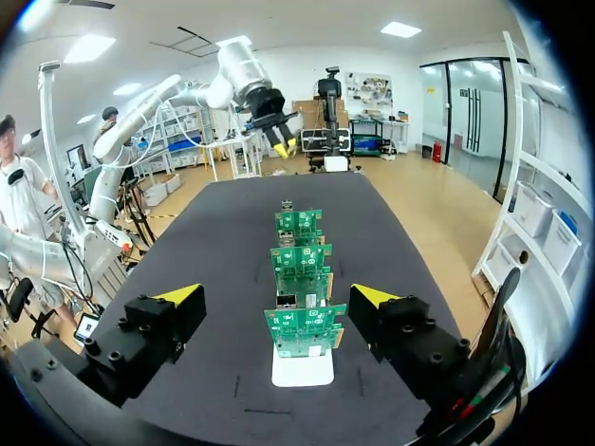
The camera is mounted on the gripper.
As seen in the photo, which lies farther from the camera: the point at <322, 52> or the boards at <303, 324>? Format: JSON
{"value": "point at <322, 52>"}
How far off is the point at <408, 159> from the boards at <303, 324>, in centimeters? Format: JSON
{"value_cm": 417.9}
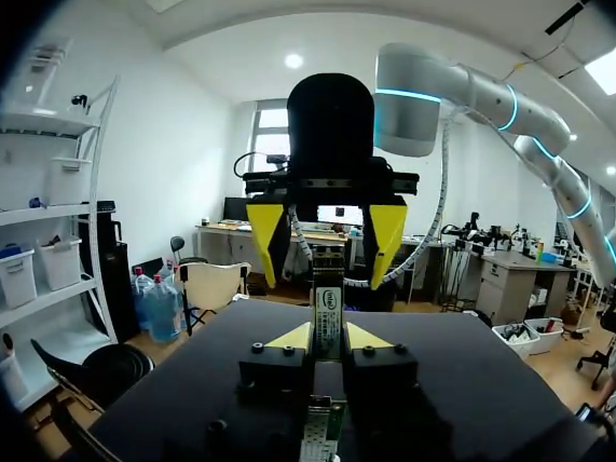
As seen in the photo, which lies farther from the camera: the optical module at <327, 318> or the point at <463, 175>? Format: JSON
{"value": "point at <463, 175>"}
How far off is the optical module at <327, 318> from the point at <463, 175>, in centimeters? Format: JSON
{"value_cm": 320.0}
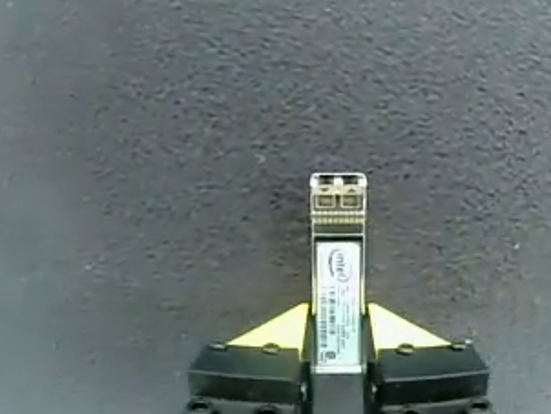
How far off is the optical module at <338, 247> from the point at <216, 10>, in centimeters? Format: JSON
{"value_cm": 7.5}
